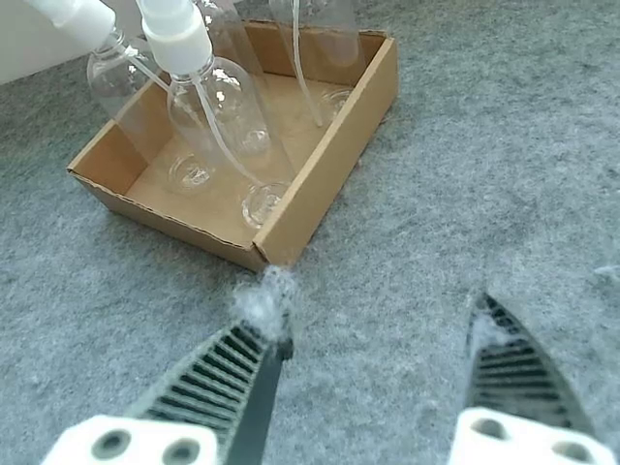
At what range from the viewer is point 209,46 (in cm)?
16.7

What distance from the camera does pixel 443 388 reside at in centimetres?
18.4

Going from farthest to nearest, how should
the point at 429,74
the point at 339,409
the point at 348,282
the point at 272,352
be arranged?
the point at 429,74, the point at 348,282, the point at 339,409, the point at 272,352

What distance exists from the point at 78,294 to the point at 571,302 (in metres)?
0.262

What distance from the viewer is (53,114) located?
1.254 ft

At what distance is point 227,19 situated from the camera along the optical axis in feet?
0.778

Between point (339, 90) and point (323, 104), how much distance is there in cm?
1.4

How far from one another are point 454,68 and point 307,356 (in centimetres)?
20.4

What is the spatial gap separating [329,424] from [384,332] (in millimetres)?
47

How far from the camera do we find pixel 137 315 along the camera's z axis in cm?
24.4

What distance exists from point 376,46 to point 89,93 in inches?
10.40

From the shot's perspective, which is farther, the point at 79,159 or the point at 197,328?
the point at 79,159

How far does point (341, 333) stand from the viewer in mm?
208

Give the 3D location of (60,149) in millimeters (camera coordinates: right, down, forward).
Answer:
(-199, -66, 351)

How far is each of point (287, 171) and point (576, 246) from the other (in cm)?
15.4

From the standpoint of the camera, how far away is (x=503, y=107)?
25.5 centimetres

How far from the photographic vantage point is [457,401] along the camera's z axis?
180 mm

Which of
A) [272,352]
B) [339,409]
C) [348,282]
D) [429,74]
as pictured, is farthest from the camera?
[429,74]

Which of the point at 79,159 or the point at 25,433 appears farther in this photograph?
the point at 79,159

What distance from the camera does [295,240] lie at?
224 mm

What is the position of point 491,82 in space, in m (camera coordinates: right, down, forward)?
(0.111, -0.091, 0.268)

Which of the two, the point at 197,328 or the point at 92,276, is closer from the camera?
the point at 197,328

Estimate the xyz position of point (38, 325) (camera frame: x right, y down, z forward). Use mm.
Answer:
(-160, 56, 259)
